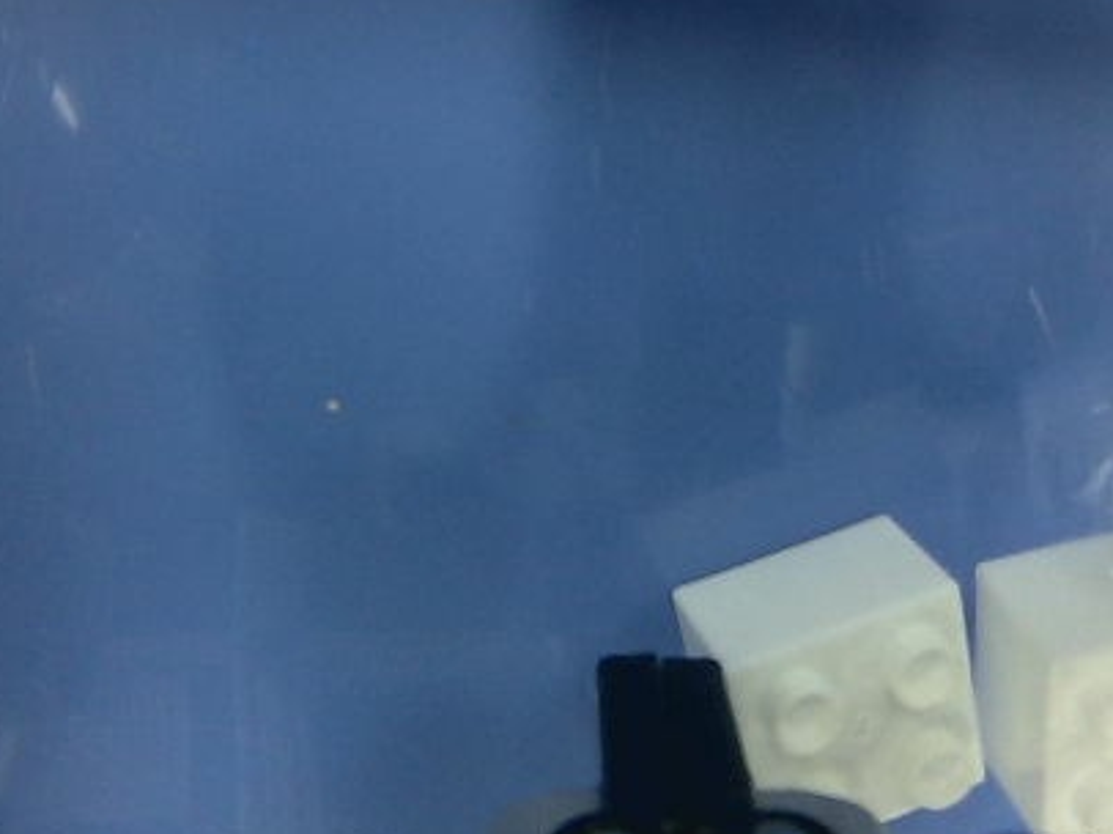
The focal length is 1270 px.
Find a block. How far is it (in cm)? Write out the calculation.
Location: (834, 635)
Endpoints: (797, 548), (890, 815)
Size in pixels = √((890 - 797)² + (815 - 548)²) = 283 px
Actual size ≈ 3.5 cm
Depth = focal length · actual size / size in pixels = 1270 · 3.5 / 283 = 15.7 cm
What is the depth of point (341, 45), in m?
0.14
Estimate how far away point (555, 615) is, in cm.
16.7
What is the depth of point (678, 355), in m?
0.16
